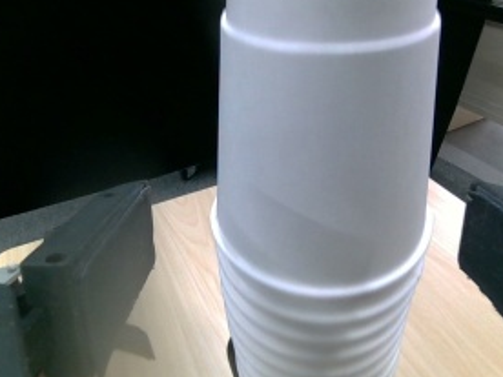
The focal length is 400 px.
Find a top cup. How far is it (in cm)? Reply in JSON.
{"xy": [327, 122], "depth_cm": 10.4}
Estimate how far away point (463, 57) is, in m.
1.24
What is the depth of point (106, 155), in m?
1.32
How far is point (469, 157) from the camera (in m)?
1.81
